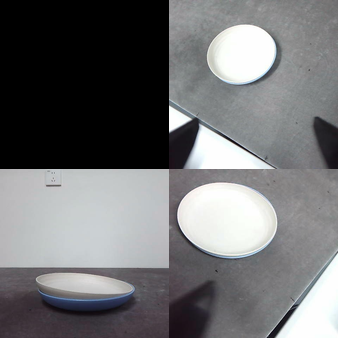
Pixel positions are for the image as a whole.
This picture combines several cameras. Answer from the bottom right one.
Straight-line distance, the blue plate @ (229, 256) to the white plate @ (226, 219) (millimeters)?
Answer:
around 95 mm
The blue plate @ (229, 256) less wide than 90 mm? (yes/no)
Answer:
no
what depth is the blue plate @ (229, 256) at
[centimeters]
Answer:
around 39.6 cm
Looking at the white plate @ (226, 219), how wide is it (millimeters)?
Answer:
around 211 mm
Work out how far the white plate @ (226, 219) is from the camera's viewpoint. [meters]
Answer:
around 0.448 m
